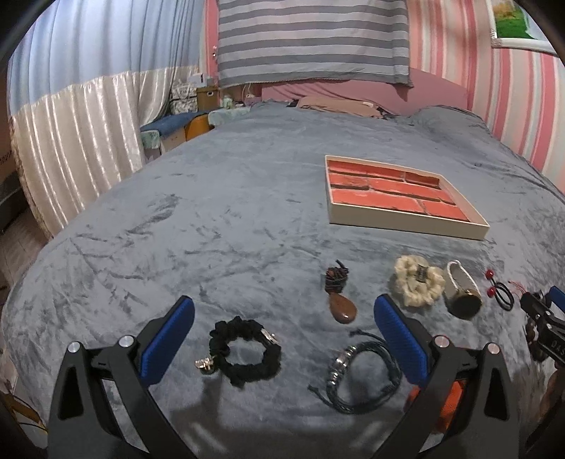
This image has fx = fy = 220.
How much is the distance from the black scrunchie @ x=245, y=347 to the tray @ x=405, y=220? Use inches. Digits only.
Answer:
11.3
In this picture, how far from the camera is the tray @ x=405, y=220? Use inches. Digits only.
Answer:
11.9
The surface at x=389, y=308 is less than 1.6 inches from camera, true?
Answer:
Nope.
Please determine whether the black scrunchie @ x=245, y=347 is closer to the camera than the bed @ x=211, y=219.
Answer:
Yep.
quick q: the surface at x=238, y=402 under 3.5 inches from the cam?
Answer:
Nope.
Depth-wise, the surface at x=101, y=215 or the surface at x=320, y=320: which comes first?
Answer:
surface at x=320, y=320
